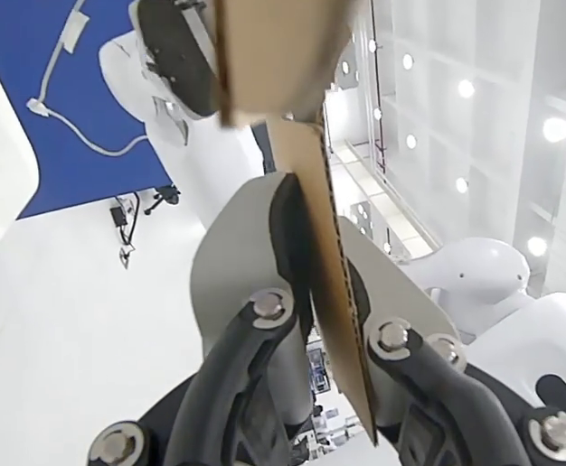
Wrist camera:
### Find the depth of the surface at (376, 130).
The depth is 745.5 cm.

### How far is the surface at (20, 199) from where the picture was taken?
Approximately 53.8 cm.

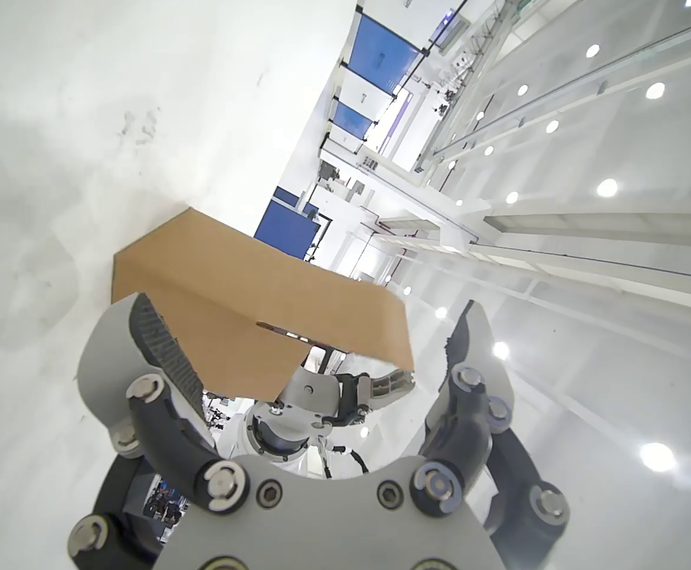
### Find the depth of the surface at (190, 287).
The depth is 14.5 cm.

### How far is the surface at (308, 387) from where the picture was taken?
Approximately 23.7 cm.

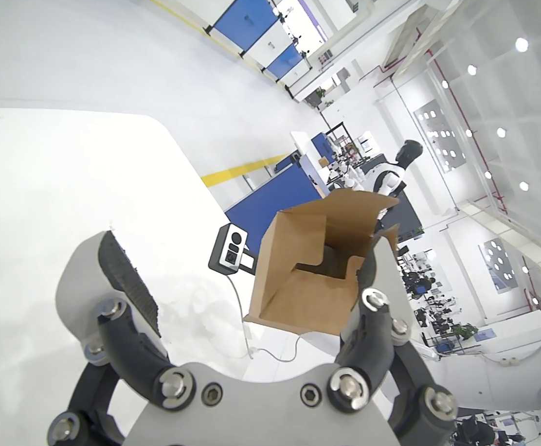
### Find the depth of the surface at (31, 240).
The depth is 26.7 cm.

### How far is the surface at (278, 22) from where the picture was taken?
Approximately 417.5 cm.

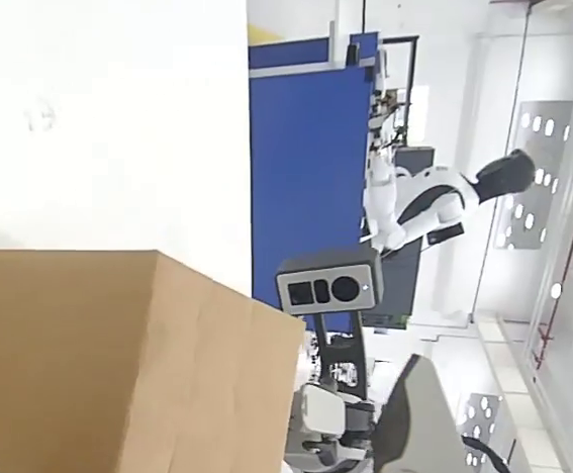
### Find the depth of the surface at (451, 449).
The depth is 10.0 cm.

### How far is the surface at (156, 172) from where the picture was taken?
Approximately 34.8 cm.

